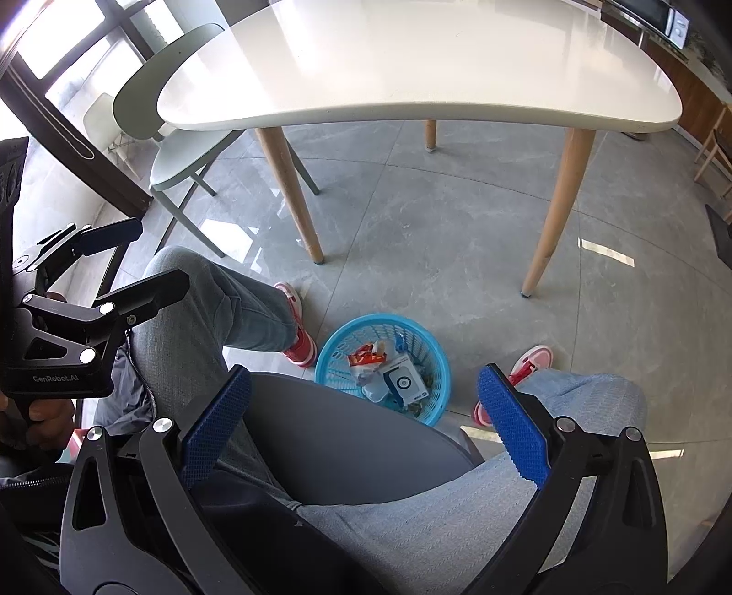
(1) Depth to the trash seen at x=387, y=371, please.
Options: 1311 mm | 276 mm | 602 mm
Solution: 602 mm
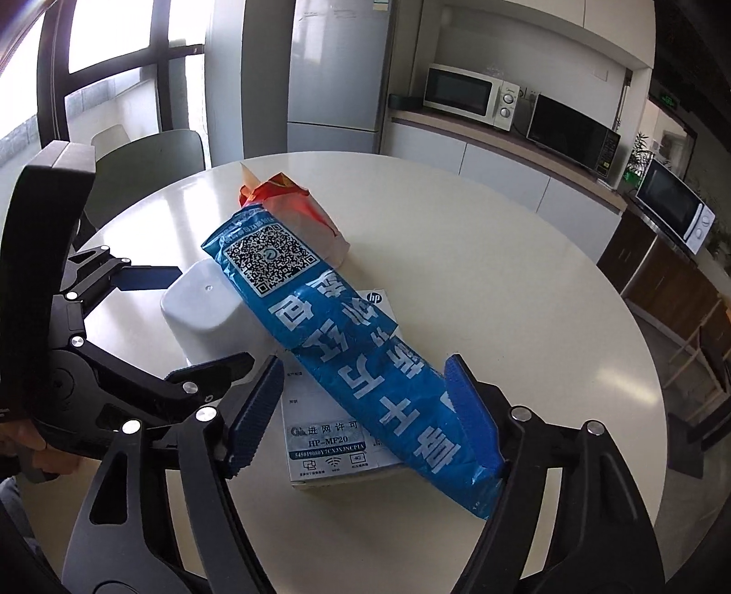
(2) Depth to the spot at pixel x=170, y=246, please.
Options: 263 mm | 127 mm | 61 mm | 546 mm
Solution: 263 mm
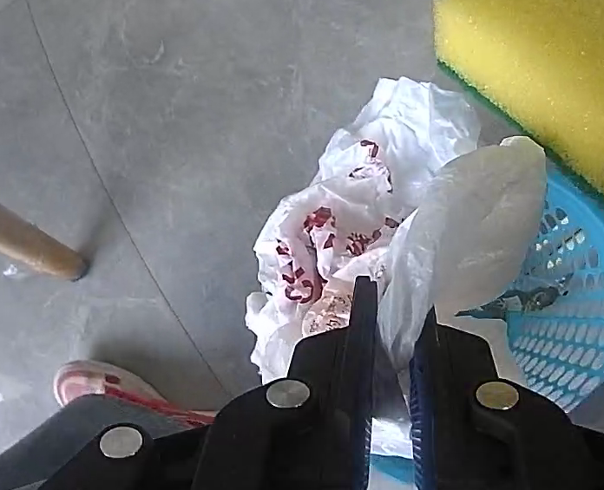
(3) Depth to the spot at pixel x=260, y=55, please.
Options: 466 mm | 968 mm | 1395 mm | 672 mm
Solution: 672 mm
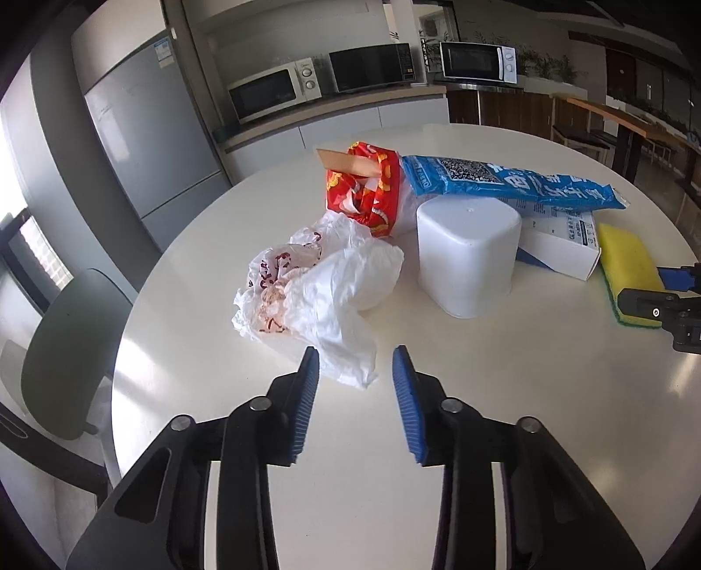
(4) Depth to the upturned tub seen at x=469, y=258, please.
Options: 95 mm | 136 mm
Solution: 136 mm
